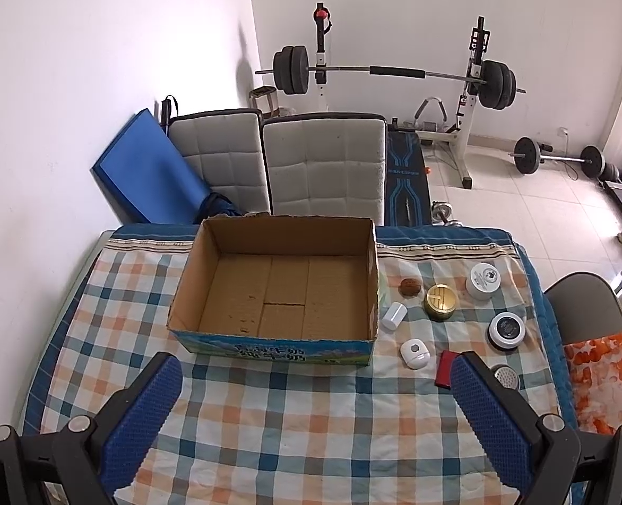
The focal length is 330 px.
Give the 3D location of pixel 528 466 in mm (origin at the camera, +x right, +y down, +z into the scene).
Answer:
(56, 55, 56)

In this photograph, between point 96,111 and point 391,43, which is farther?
point 391,43

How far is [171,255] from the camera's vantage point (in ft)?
2.364

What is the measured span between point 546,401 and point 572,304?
0.790 ft

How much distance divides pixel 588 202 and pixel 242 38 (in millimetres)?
2773

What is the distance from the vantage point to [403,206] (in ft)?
5.554

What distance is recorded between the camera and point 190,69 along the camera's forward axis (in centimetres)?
122.3

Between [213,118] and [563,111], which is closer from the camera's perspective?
[213,118]

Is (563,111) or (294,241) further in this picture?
(563,111)

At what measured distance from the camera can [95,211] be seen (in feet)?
2.664

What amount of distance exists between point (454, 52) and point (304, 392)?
7.480ft

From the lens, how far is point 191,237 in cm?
75.9

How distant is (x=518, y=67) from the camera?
5.656 feet

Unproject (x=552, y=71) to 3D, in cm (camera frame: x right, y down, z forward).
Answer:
(180.3, -137.4, 164.5)

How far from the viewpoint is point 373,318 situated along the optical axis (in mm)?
517

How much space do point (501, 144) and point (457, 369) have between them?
2.802 m

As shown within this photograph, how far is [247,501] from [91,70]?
1088mm

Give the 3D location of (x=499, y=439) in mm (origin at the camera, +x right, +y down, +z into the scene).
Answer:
(55, 54, 72)

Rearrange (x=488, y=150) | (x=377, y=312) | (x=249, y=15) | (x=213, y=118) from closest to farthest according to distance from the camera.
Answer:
(x=377, y=312) < (x=213, y=118) < (x=249, y=15) < (x=488, y=150)

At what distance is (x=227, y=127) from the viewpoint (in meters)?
1.060

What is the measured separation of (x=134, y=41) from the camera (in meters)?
0.810

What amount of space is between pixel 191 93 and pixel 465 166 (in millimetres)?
1810

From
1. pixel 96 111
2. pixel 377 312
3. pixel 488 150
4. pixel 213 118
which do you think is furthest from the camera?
pixel 488 150
